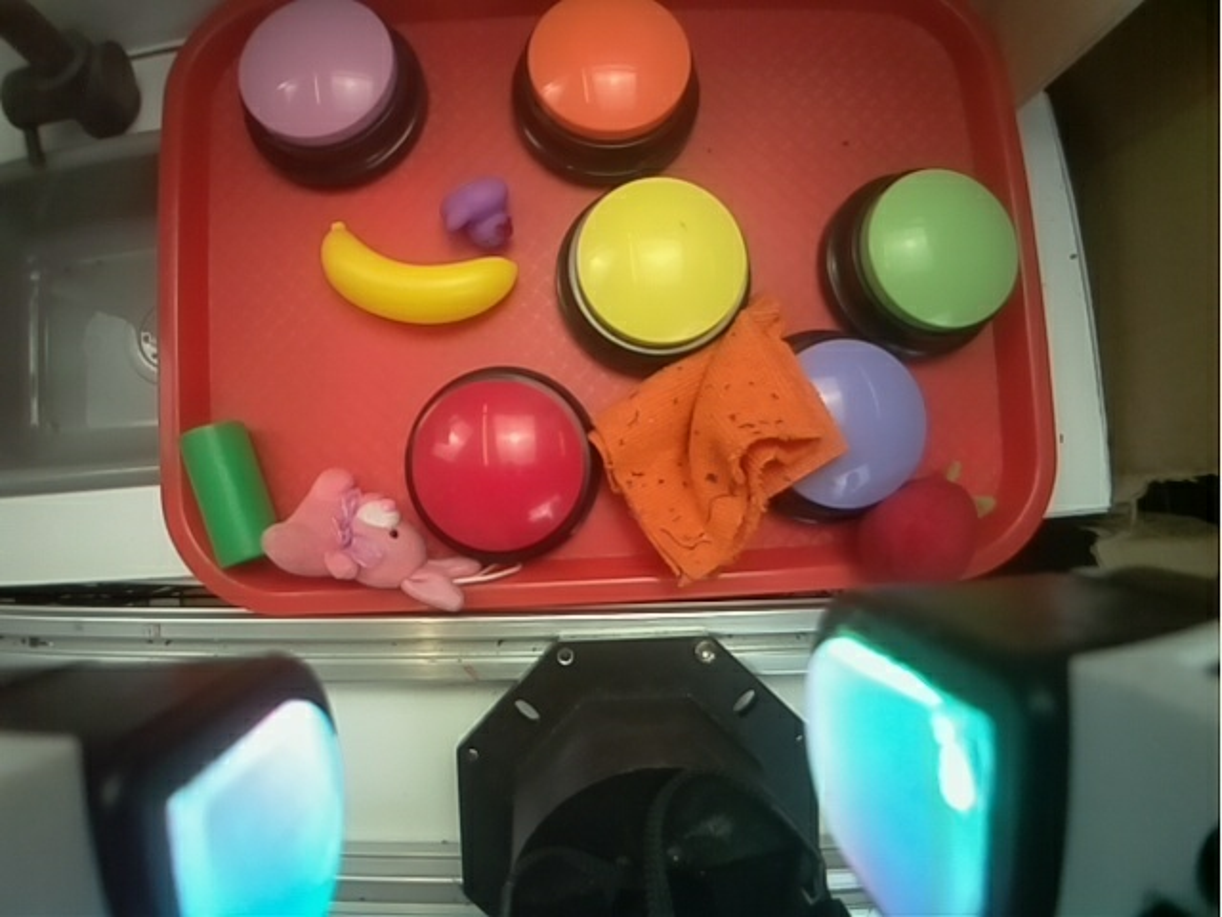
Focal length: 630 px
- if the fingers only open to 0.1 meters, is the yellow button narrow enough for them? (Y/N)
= Y.
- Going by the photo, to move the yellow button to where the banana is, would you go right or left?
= left
